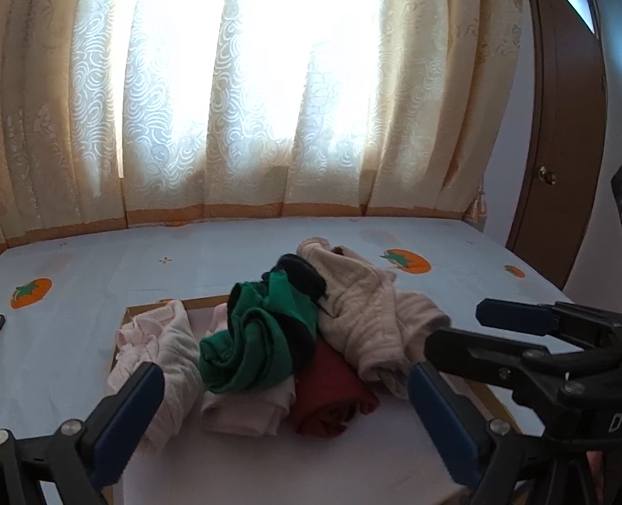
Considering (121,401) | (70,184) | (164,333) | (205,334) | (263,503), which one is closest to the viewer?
(121,401)

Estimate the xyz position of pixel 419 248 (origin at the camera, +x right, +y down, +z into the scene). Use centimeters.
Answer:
(20.1, -1.1, 52.2)

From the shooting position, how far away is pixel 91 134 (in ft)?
1.229

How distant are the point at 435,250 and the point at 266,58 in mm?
454

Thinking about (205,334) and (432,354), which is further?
(205,334)

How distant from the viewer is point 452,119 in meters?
0.555

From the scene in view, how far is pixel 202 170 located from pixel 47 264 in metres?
0.333

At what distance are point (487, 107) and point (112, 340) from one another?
0.838 metres

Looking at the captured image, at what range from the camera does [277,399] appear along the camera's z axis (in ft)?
0.598

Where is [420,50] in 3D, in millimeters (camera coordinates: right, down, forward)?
(224, -404, 457)

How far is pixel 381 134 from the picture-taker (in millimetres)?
564

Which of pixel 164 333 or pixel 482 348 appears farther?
pixel 164 333

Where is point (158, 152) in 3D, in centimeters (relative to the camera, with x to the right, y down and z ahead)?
(-25.8, -18.1, 44.4)

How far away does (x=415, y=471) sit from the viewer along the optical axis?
163 mm

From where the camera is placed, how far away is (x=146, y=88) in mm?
375

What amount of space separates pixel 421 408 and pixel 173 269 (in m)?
0.374

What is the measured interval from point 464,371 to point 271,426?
14.1 centimetres

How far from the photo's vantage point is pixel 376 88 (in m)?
0.520

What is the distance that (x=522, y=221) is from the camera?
886mm

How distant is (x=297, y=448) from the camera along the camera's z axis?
179mm

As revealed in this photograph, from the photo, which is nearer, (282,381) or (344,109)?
(282,381)

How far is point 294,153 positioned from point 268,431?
46.4 cm

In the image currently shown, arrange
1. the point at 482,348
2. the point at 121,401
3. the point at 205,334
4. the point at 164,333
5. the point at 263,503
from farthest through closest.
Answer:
the point at 205,334 > the point at 164,333 > the point at 263,503 > the point at 482,348 > the point at 121,401
